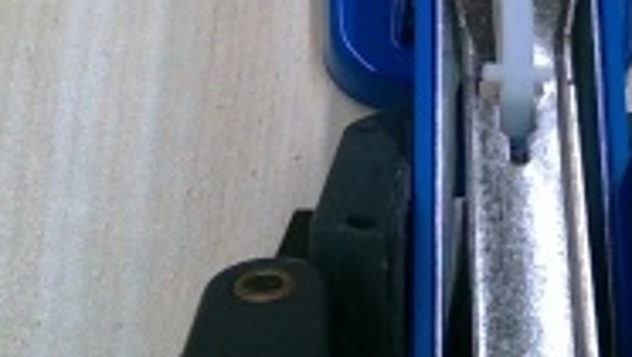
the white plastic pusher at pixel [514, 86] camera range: 3.0 in
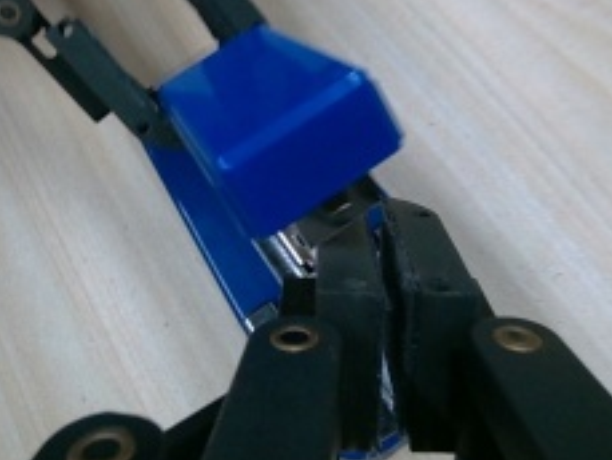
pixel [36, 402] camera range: 6.9 in
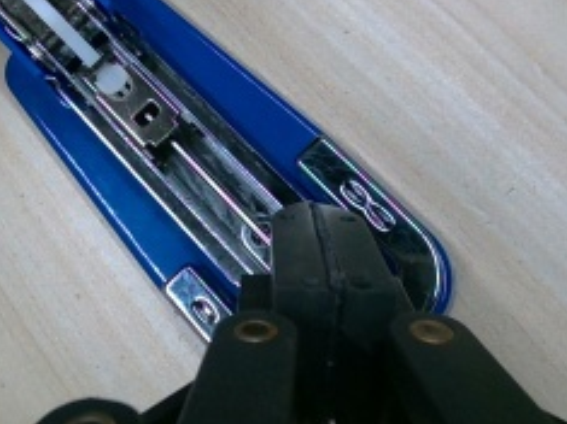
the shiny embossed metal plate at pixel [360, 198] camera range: 4.8 in
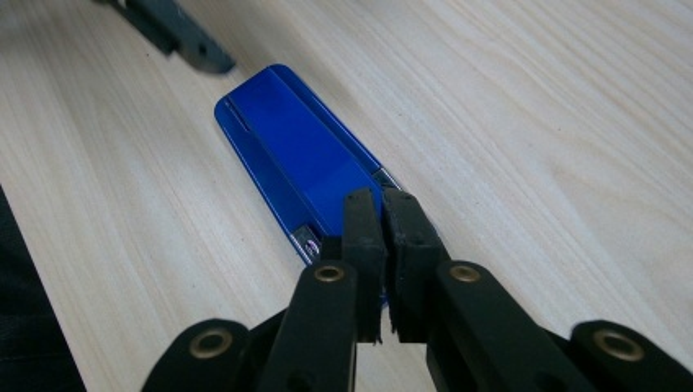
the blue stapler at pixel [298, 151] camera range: 6.6 in
